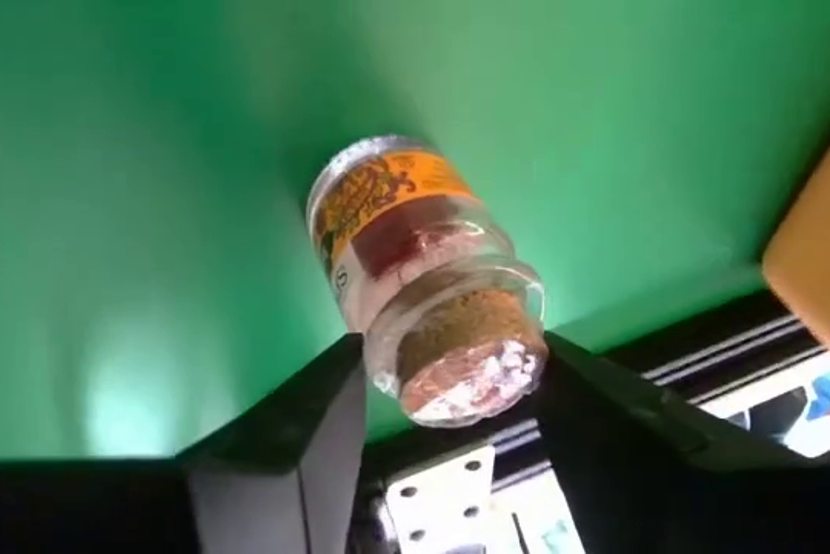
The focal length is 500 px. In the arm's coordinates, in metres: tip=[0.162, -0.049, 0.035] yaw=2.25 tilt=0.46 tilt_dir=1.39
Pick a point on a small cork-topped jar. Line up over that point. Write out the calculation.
Small cork-topped jar: at (418, 293)
Spot straight below the gripper: (443, 362)
Offset right in the image ≈ -0.006 m
Offset up in the image ≈ 0.021 m
Image right, in the arm's axes = (cos(yaw), sin(yaw)) = (cos(2.25), sin(2.25)) = (-0.628, 0.778)
Image up, in the arm's axes = (-sin(yaw), cos(yaw)) = (-0.778, -0.628)
Move = offset right · image right + offset up · image up = -0.006 · (-0.628, 0.778) + 0.021 · (-0.778, -0.628) = (-0.013, -0.018) m
New position = tip + move = (0.162, -0.049) + (-0.013, -0.018) = (0.149, -0.067) m
Distance to move = √((-0.013)² + (-0.018)²) = 0.022 m
Lined up before moving (within 0.02 m)? 0.022 ≥ 0.02, so no
